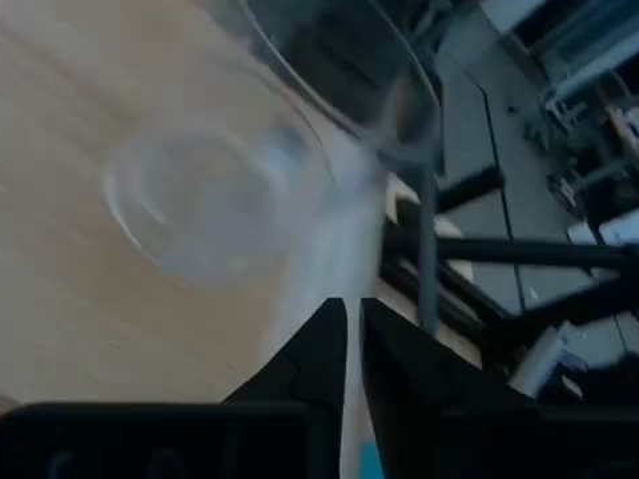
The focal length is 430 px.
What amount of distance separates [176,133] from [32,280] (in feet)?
0.265

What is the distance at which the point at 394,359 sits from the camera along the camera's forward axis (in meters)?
0.073

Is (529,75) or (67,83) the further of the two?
(529,75)

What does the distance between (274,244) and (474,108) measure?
13.236 feet

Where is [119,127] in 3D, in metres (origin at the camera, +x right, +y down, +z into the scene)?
(-0.073, -0.041, 0.156)

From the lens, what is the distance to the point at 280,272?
17.5 centimetres

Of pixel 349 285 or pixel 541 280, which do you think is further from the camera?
pixel 541 280

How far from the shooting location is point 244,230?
17.4 cm

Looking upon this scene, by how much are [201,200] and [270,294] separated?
1.78 inches

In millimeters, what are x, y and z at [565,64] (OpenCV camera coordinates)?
(2638, -1882, 4648)

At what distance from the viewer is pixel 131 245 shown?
0.139m

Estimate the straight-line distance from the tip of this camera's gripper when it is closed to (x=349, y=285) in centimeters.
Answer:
9.2

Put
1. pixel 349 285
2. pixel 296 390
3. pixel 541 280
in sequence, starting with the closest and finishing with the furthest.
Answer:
1. pixel 296 390
2. pixel 349 285
3. pixel 541 280

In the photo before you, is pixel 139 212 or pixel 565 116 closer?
pixel 139 212

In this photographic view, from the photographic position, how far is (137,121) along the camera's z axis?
163 millimetres

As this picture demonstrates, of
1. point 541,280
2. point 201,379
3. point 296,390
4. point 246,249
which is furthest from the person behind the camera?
point 541,280

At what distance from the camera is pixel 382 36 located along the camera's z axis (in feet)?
1.023

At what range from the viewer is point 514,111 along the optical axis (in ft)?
14.824

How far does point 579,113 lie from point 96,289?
556.4 cm

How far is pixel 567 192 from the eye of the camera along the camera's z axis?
4.393m

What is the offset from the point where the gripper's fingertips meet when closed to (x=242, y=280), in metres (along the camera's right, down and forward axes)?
(-0.038, -0.005, 0.052)

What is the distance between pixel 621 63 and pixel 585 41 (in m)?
0.420

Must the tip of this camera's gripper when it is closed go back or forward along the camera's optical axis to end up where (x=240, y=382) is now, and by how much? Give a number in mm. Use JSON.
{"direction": "forward", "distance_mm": 33}

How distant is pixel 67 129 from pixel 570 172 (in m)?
5.204

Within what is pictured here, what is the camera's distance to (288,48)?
27.7 centimetres

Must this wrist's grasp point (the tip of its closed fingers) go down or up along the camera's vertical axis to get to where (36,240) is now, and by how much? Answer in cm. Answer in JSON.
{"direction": "up", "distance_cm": 2.0}

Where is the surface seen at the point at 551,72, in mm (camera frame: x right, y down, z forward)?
(2532, -1822, 4718)
